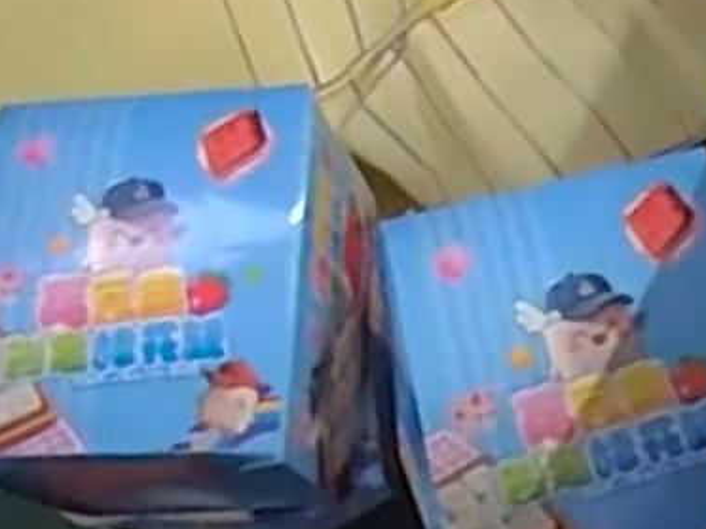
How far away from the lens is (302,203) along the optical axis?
609 millimetres

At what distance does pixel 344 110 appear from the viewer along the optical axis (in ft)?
3.017

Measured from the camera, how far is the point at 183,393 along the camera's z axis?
1.909 ft

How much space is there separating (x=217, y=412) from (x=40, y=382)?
7.6 cm

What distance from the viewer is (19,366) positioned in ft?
1.975

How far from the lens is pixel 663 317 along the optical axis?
0.572 metres

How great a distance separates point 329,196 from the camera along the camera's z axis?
0.640m

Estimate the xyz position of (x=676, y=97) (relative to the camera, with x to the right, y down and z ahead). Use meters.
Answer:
(0.192, -0.099, 0.830)

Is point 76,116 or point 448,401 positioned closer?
point 448,401

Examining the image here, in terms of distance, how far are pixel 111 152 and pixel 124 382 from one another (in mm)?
104

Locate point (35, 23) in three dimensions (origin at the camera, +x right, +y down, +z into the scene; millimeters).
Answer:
(-226, -172, 1039)

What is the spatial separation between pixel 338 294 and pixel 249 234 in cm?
6.8

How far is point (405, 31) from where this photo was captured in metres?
0.893

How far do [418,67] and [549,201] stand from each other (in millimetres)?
321

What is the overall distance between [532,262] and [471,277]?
0.026 metres

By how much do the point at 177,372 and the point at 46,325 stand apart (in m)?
0.063

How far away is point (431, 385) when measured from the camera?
0.578 metres

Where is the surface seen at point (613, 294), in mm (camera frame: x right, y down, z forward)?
(106, 13, 576)

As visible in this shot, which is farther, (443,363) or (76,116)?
(76,116)

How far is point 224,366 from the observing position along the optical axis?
57.8cm
